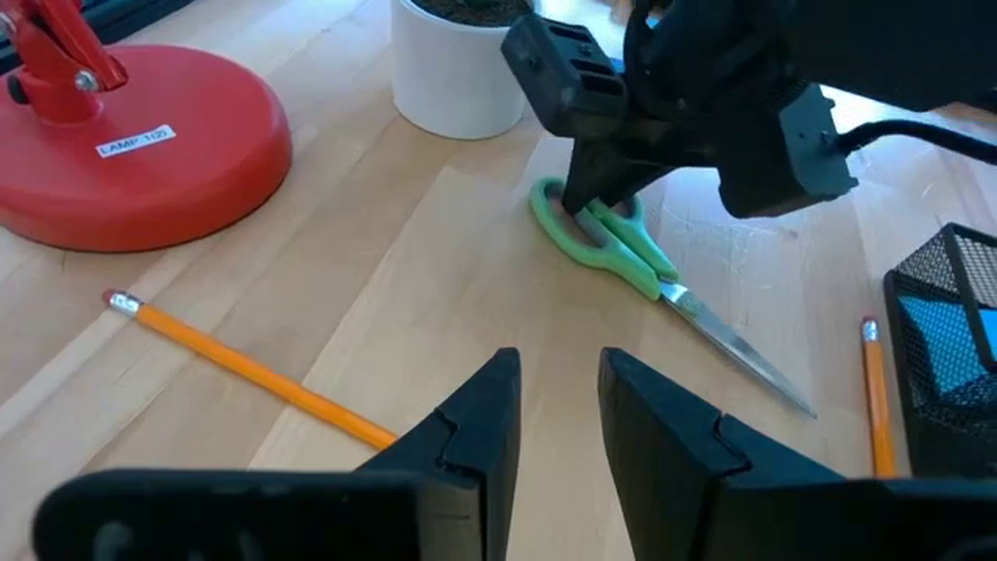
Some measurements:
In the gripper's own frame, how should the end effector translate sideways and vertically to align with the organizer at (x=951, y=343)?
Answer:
right 219 millimeters, down 60 millimeters
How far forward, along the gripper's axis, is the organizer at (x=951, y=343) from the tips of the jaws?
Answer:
134 millimeters
